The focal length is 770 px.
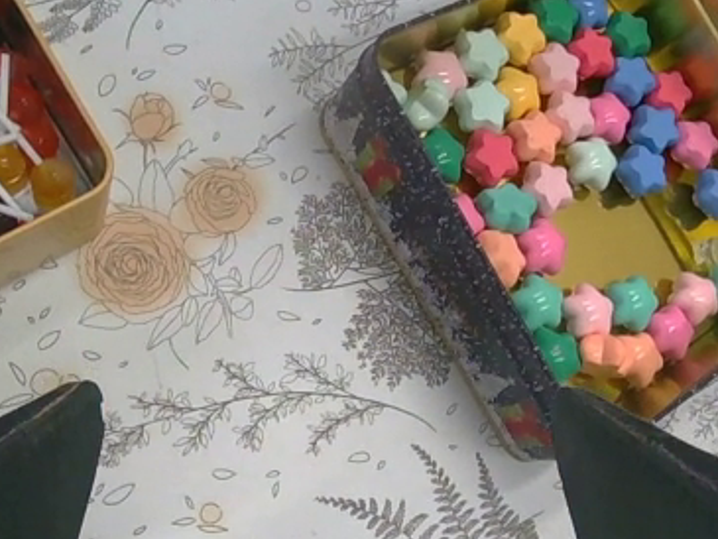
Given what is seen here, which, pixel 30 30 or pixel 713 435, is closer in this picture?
pixel 30 30

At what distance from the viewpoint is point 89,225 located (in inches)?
9.89

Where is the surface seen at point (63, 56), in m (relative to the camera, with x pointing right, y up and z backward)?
(-0.109, 0.078, -0.283)

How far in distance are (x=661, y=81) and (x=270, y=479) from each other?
0.25m

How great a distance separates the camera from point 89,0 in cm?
29.2

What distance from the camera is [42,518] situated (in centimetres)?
11.7

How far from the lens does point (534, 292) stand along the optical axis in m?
0.31

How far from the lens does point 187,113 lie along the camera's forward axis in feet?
0.97

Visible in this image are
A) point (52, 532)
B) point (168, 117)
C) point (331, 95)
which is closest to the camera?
point (52, 532)

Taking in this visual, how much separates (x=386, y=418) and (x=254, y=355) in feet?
0.19

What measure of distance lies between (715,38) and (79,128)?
26.9cm

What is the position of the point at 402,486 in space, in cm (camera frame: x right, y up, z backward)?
(1.6, -8.3, -29.0)

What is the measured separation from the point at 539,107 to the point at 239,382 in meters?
0.18

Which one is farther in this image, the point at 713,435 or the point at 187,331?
the point at 713,435

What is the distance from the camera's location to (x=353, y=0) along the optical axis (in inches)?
13.12

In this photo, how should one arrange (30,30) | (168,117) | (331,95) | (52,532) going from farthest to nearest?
(331,95) > (168,117) > (30,30) > (52,532)

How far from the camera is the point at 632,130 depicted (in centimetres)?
35.4

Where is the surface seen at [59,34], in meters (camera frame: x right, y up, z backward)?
(-0.110, 0.087, -0.284)

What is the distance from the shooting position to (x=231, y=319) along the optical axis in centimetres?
28.2

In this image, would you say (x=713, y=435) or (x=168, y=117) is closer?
(x=168, y=117)

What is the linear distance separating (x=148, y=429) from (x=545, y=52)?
22.9cm

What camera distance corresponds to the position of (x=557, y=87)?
1.115 feet

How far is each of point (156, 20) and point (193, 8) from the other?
16 mm
